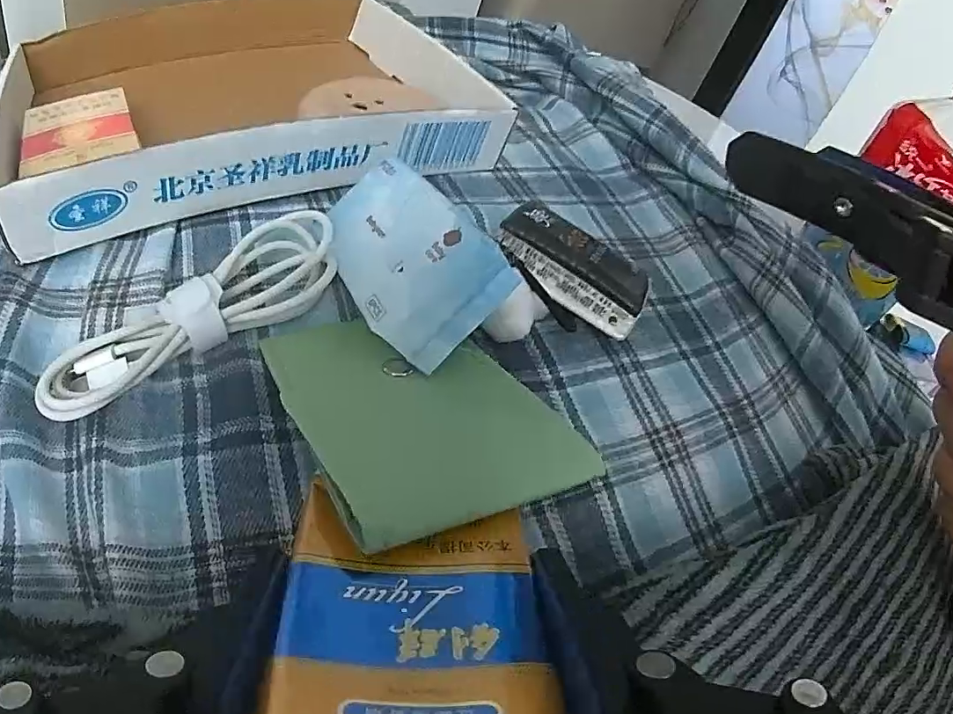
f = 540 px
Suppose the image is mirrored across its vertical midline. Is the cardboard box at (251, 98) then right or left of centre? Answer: right
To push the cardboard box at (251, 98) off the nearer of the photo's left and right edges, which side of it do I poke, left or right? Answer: right
